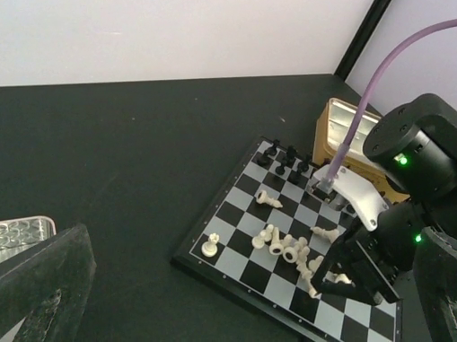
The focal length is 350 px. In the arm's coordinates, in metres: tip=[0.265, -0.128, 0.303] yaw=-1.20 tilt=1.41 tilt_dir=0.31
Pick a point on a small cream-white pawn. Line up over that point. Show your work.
Small cream-white pawn: pixel (264, 198)
Where the gripper would land: below the picture
Error right in the picture ≈ 0.098 m
Error up in the picture ≈ 0.277 m
Picture right, in the arm's axes = (cos(yaw), sin(yaw)) = (cos(-1.20), sin(-1.20)) = (0.362, -0.932)
Picture up, in the arm's axes = (-sin(yaw), cos(yaw)) = (0.932, 0.362)
Move = error right * picture right + error up * picture up = 0.098 * (0.362, -0.932) + 0.277 * (0.932, 0.362) = (0.294, 0.009) m
Target = tip + move = (0.265, -0.128) + (0.294, 0.009) = (0.559, -0.119) m
Distance to move = sqrt(0.294^2 + 0.009^2) = 0.294 m
Lined up before moving (within 0.02 m)? 0.294 >= 0.02, so no
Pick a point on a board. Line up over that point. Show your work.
Board: pixel (258, 278)
Where the gripper would land: below the picture
Error right in the picture ≈ 0.094 m
Error up in the picture ≈ 0.168 m
Picture right, in the arm's axes = (cos(yaw), sin(yaw)) = (cos(-1.20), sin(-1.20)) = (0.362, -0.932)
Picture up, in the arm's axes = (-sin(yaw), cos(yaw)) = (0.932, 0.362)
Move = error right * picture right + error up * picture up = 0.094 * (0.362, -0.932) + 0.168 * (0.932, 0.362) = (0.191, -0.027) m
Target = tip + move = (0.265, -0.128) + (0.191, -0.027) = (0.456, -0.155) m
Distance to move = sqrt(0.191^2 + (-0.027)^2) = 0.193 m
Lined up before moving (within 0.02 m)? 0.193 >= 0.02, so no
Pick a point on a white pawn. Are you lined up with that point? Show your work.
White pawn: pixel (210, 247)
Where the gripper would land: below the picture
Error right in the picture ≈ 0.034 m
Error up in the picture ≈ 0.190 m
Picture right, in the arm's axes = (cos(yaw), sin(yaw)) = (cos(-1.20), sin(-1.20)) = (0.362, -0.932)
Picture up, in the arm's axes = (-sin(yaw), cos(yaw)) = (0.932, 0.362)
Move = error right * picture right + error up * picture up = 0.034 * (0.362, -0.932) + 0.190 * (0.932, 0.362) = (0.189, 0.037) m
Target = tip + move = (0.265, -0.128) + (0.189, 0.037) = (0.454, -0.091) m
Distance to move = sqrt(0.189^2 + 0.037^2) = 0.193 m
Lined up (within 0.02 m)? 0.193 >= 0.02, so no
